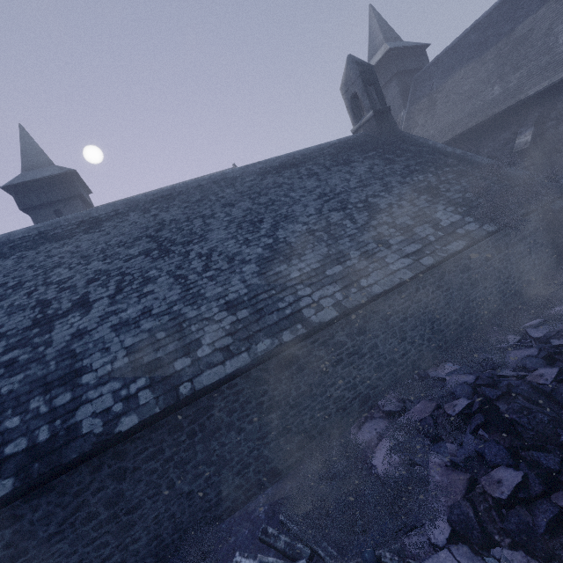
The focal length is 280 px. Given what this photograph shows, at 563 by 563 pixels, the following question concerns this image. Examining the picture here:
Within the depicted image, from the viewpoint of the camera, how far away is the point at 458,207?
404 inches

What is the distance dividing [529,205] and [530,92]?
7460 mm

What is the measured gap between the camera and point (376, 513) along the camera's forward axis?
4.73m

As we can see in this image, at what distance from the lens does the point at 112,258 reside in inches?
355

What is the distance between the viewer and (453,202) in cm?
1046

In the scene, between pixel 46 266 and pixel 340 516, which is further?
pixel 46 266

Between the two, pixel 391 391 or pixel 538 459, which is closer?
pixel 538 459

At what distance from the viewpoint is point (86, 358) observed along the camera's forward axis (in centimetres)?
642

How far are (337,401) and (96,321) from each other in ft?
21.2

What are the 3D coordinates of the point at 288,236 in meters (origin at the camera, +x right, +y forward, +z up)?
(0.22, 9.34, 1.50)

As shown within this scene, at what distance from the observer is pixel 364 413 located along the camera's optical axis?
7453mm

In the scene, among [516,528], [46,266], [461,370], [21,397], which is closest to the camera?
[516,528]

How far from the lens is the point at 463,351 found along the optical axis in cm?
783

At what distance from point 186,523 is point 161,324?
14.0 ft

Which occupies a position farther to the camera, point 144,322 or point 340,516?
point 144,322

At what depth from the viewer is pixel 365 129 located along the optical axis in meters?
15.6

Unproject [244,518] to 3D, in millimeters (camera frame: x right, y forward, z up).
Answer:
(-772, 5949, -5010)

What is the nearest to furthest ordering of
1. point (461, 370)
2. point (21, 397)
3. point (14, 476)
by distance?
point (14, 476) < point (21, 397) < point (461, 370)

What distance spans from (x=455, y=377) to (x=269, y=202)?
8.18 metres

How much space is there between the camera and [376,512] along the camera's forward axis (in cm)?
476

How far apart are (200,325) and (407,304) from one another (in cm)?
576

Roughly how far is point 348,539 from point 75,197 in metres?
24.4

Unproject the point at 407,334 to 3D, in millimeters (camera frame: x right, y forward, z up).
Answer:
(3612, 8055, -1523)
